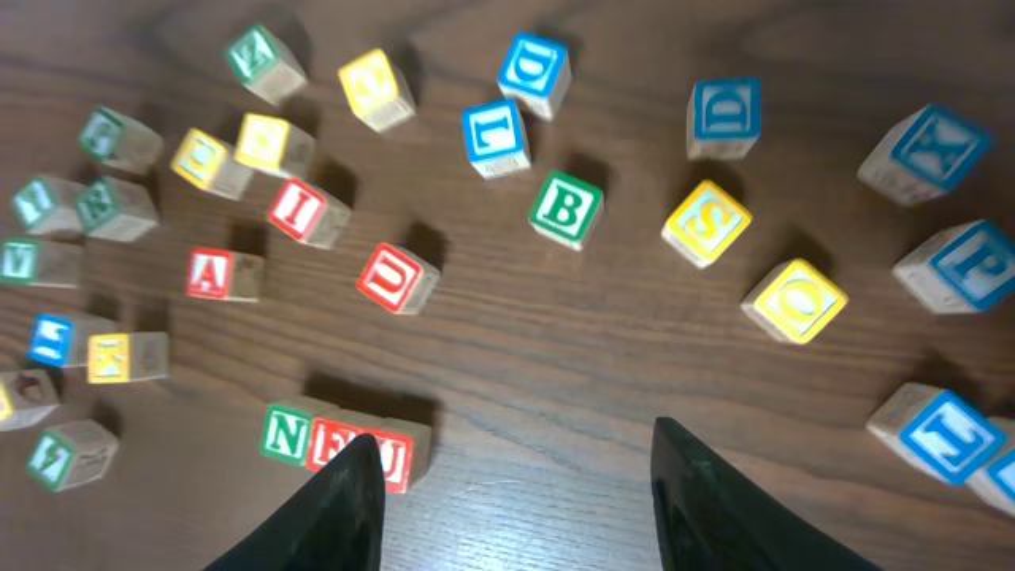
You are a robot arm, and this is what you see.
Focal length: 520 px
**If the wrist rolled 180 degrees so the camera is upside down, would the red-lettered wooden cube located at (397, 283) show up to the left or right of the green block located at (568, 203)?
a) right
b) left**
a)

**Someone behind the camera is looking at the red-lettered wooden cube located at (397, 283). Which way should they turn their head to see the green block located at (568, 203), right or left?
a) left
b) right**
b)

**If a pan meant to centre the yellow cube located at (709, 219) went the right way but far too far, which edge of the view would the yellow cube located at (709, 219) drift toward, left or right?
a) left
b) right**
a)

